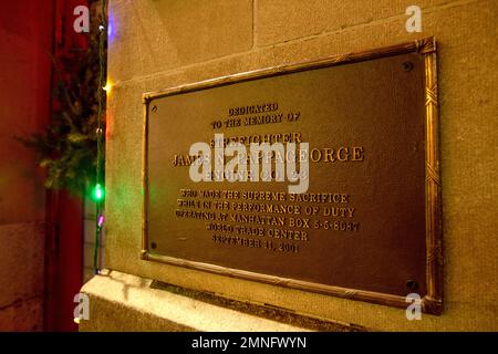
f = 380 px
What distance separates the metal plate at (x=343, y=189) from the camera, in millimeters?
604 millimeters or so.
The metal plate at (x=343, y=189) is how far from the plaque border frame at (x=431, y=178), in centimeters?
My estimate is 12.7 centimeters.
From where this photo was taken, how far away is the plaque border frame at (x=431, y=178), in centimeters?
Its depth is about 54.3 centimeters.
